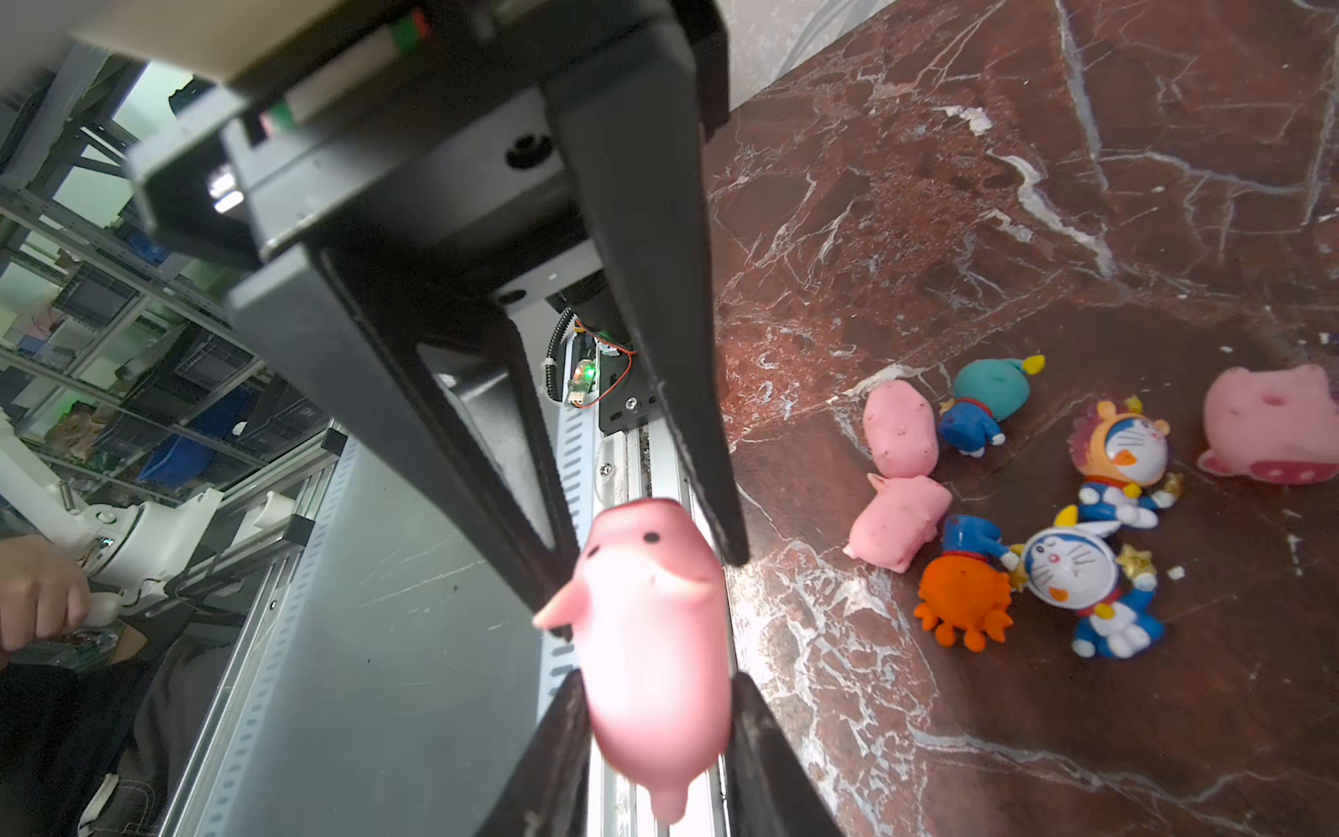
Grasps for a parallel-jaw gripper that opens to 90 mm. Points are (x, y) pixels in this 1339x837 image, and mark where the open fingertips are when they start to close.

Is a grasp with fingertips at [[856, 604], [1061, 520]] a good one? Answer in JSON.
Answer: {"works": false, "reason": "finger_hits_object"}

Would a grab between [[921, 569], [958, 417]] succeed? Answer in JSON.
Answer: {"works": false, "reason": "finger_hits_object"}

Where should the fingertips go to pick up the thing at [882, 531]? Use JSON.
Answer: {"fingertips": [[960, 481], [1053, 686]]}

